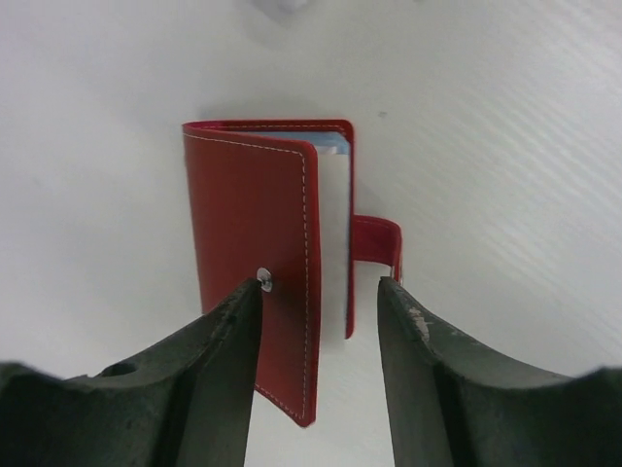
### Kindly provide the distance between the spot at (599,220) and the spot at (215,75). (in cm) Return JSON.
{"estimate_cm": 16.8}

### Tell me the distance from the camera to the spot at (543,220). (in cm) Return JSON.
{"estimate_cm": 16.7}

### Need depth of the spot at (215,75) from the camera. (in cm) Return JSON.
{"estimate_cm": 17.8}

